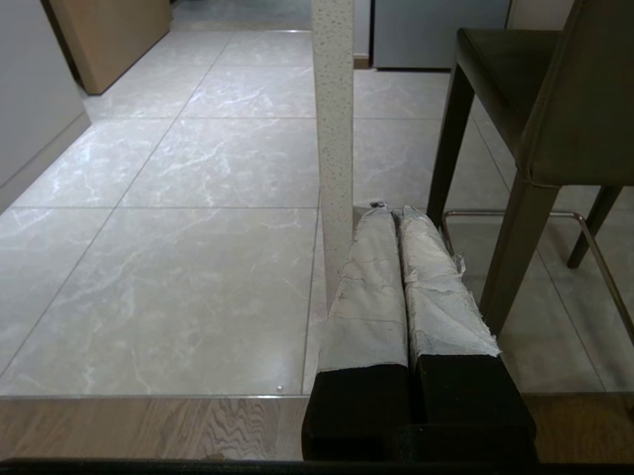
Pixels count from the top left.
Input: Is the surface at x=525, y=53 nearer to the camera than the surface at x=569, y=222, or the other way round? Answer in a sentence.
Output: The surface at x=525, y=53 is closer to the camera.
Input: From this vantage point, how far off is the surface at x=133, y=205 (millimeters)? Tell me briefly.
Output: Roughly 1336 mm.
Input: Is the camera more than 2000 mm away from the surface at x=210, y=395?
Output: no
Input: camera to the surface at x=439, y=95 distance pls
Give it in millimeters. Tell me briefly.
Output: 1903 mm.
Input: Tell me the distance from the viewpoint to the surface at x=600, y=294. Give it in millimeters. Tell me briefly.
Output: Approximately 987 mm.
